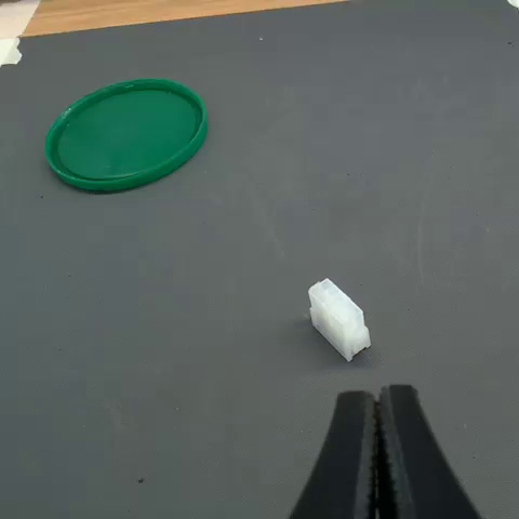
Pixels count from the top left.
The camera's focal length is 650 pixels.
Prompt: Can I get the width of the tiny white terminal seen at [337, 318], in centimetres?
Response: 3.3

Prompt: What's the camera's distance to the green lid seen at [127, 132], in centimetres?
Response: 35.6

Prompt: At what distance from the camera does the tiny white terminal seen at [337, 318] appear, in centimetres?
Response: 25.1

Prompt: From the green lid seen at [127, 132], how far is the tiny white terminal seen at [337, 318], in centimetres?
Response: 18.1

